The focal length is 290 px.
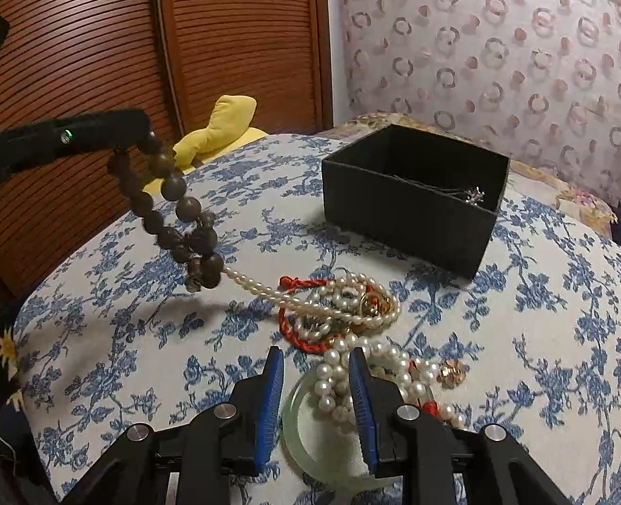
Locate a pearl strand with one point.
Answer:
[271, 292]

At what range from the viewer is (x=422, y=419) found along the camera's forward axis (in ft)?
0.22

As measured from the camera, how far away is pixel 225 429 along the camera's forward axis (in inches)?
2.57

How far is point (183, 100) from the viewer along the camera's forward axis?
2.407 feet

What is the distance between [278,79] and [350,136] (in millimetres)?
381

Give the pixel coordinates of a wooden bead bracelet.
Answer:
(172, 212)

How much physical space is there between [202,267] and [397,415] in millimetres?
130

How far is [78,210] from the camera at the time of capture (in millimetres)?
612

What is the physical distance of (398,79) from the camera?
1.77 meters

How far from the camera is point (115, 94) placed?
583 millimetres

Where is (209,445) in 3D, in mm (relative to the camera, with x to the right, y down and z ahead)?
(-26, 47, 57)

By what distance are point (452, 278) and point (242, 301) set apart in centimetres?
14.3

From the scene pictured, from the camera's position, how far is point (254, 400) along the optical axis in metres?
0.08

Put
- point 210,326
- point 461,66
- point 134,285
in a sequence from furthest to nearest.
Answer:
point 461,66, point 134,285, point 210,326

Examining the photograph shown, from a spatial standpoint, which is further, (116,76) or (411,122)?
(411,122)

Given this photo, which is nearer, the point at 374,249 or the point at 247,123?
the point at 374,249

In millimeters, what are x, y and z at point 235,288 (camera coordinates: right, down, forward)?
(-52, 24, 195)

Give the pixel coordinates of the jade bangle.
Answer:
[304, 439]

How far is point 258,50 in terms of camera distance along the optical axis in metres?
0.87

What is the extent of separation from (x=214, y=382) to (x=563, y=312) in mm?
241
